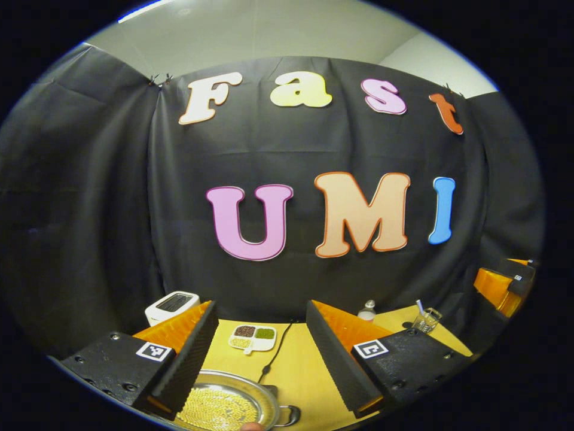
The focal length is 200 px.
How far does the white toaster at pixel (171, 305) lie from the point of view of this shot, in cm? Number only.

45.5

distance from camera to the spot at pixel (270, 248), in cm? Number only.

61.1

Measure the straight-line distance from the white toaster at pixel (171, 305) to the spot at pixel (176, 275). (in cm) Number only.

23.1

